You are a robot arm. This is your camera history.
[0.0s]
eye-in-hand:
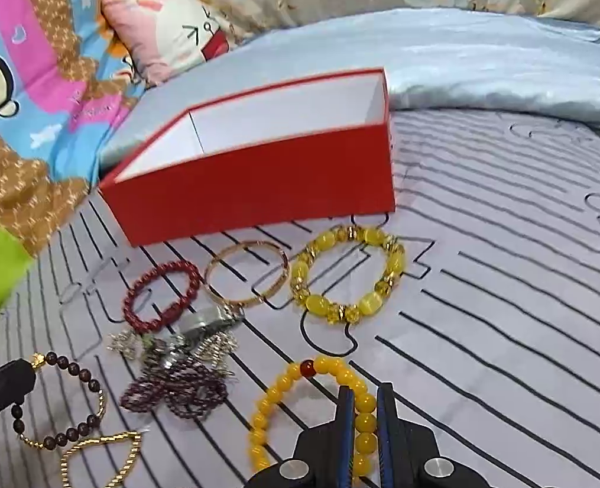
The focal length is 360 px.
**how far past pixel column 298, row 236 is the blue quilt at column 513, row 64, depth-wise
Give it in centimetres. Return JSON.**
{"result_cm": 19.1}

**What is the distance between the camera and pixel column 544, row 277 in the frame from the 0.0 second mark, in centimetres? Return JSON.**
{"result_cm": 17.0}

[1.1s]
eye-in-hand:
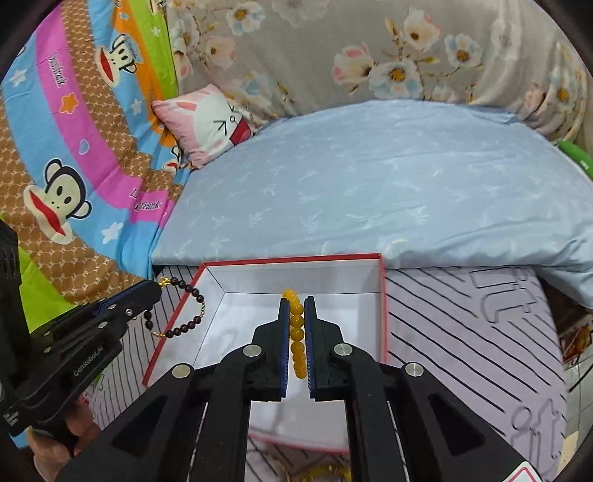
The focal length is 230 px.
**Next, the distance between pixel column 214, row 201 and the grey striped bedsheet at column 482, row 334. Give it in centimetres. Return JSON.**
{"result_cm": 54.5}

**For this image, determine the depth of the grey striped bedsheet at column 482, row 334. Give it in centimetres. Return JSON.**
{"result_cm": 17.5}

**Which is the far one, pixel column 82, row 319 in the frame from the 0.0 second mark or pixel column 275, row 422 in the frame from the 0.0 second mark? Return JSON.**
{"result": "pixel column 82, row 319 in the frame from the 0.0 second mark"}

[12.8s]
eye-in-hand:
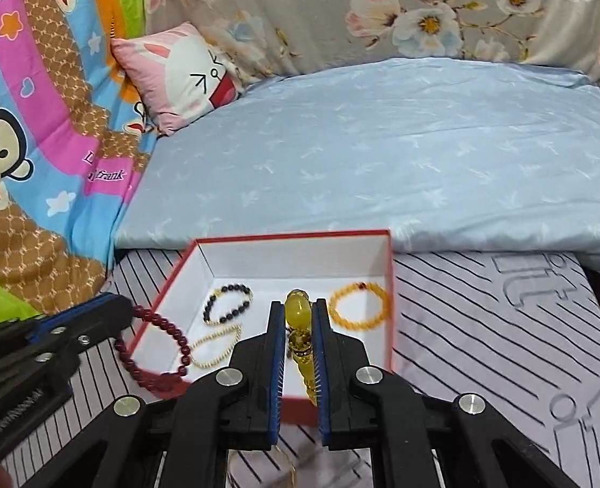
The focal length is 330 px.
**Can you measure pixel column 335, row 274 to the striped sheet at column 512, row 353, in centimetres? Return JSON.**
{"result_cm": 21.1}

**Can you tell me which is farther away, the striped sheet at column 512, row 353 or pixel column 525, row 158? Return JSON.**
{"result": "pixel column 525, row 158"}

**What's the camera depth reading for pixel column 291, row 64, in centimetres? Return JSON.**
{"result_cm": 101.5}

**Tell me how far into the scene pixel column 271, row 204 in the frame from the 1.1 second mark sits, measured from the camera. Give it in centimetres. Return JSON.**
{"result_cm": 41.4}

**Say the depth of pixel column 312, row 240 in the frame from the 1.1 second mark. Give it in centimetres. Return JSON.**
{"result_cm": 31.3}

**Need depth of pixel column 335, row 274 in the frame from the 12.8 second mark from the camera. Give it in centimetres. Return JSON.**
{"result_cm": 37.6}

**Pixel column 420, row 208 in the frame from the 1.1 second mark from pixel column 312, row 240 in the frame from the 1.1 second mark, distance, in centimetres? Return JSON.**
{"result_cm": 16.8}

